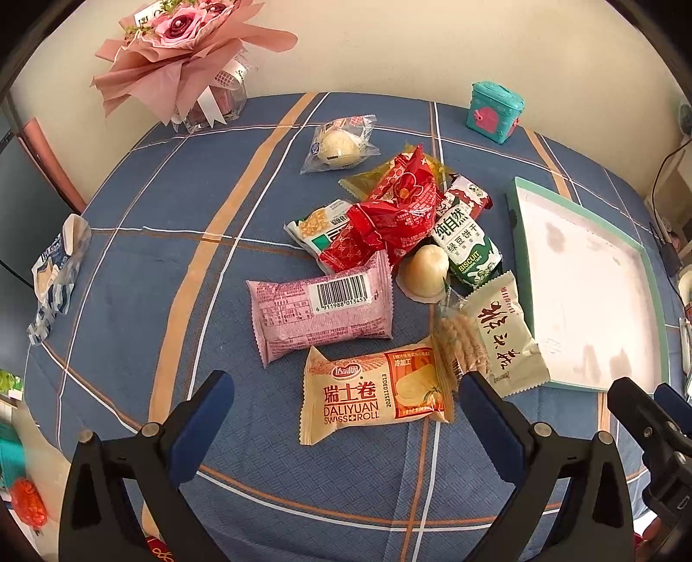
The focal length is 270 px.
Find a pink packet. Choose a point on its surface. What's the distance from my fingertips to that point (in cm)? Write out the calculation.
Where the fingertips would meet: at (344, 366), depth ≈ 13.1 cm
Pink packet: at (322, 311), depth ≈ 17.1 cm
Forward = object depth - fingertip depth = 17.1 - 13.1 = 4.0 cm
Right of the fingertips ≈ -1.4 cm
Down from the fingertips ≈ -2.5 cm
Distance = √(forward² + right² + down²) = √(4.0² + (-1.4)² + (-2.5)²) = 4.9 cm
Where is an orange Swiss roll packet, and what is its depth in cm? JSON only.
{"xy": [374, 396], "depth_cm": 15.0}
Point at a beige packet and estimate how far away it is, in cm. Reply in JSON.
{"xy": [504, 335], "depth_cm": 16.4}
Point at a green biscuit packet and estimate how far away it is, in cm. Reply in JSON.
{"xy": [465, 247], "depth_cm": 19.4}
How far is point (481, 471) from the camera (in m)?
0.150
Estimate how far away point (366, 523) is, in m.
0.138
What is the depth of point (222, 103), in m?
0.336
